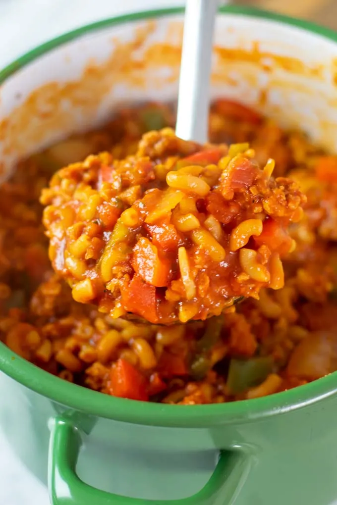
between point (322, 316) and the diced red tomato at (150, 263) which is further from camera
Point (322, 316)

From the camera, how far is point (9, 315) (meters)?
0.383m

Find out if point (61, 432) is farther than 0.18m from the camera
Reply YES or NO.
YES

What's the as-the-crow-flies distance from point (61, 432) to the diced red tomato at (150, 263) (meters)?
0.061m

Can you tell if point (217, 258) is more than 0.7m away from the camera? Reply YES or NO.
NO

